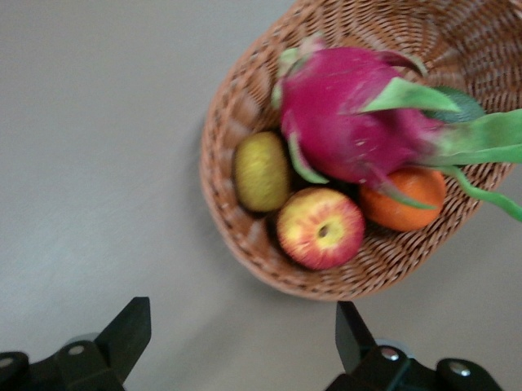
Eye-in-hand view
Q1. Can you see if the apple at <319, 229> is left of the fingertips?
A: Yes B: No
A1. B

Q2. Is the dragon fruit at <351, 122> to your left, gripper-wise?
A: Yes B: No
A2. B

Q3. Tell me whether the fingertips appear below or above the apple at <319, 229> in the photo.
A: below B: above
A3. A

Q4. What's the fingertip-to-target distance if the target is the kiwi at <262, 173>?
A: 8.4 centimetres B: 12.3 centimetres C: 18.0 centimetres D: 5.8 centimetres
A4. B

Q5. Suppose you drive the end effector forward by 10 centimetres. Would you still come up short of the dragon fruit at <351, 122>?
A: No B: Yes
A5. A

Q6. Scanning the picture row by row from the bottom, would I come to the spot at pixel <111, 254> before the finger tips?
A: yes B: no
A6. B

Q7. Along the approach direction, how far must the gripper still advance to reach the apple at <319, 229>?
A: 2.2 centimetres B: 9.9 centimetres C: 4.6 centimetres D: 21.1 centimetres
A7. B

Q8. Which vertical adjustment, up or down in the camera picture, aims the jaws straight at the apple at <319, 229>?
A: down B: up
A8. B

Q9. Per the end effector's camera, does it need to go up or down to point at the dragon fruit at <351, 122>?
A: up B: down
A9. A

